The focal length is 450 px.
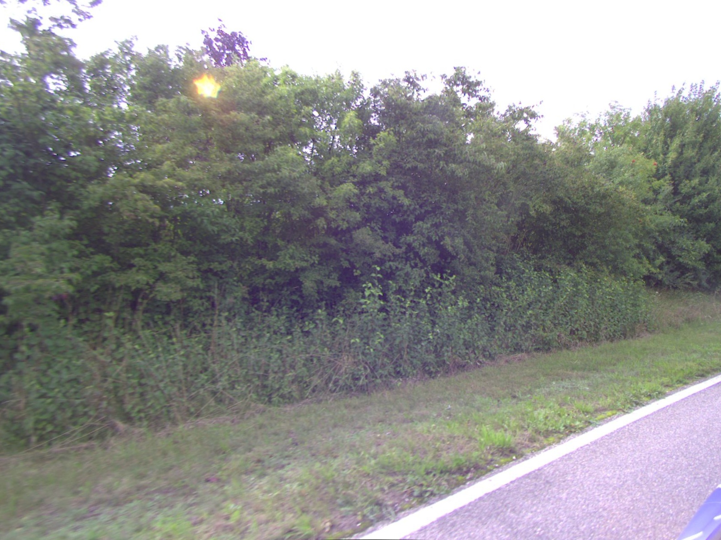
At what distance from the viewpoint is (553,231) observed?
11.6 meters

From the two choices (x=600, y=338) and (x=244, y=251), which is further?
(x=600, y=338)

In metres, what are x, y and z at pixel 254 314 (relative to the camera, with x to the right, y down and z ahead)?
(-1.57, 0.64, 6.68)

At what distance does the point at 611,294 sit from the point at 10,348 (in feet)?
33.1

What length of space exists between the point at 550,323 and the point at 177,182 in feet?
22.6

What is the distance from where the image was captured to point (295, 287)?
727cm

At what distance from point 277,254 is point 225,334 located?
1623 mm

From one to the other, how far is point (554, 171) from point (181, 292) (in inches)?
279

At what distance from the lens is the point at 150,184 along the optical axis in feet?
16.0

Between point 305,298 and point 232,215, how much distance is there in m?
1.69

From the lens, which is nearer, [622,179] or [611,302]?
[611,302]

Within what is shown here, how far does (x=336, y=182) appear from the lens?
7.50 meters

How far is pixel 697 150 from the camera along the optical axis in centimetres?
1743

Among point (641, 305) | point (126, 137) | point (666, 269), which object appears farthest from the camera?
point (666, 269)

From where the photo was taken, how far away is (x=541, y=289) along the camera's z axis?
30.7ft

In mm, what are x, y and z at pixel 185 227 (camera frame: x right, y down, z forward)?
(-2290, -545, 5935)

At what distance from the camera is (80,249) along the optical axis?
5.42m

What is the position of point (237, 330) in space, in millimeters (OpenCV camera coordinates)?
(-1749, 829, 6431)

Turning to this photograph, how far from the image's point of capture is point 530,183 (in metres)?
9.82

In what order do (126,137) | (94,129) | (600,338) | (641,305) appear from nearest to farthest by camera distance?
(94,129)
(126,137)
(600,338)
(641,305)

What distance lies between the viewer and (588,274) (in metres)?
11.5

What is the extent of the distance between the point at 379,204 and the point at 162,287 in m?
3.65

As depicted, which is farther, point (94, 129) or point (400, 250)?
point (400, 250)
